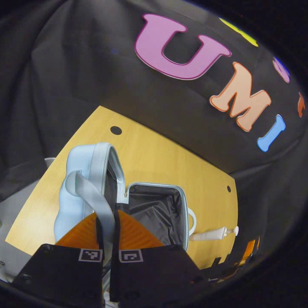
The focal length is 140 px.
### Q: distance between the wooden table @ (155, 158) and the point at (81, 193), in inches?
20.7 in.

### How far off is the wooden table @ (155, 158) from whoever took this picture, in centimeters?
62.2 cm.

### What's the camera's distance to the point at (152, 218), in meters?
0.426 m.

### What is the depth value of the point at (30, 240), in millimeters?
171 mm.

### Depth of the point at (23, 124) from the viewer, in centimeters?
47.0 cm.

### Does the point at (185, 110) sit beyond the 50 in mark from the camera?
No.

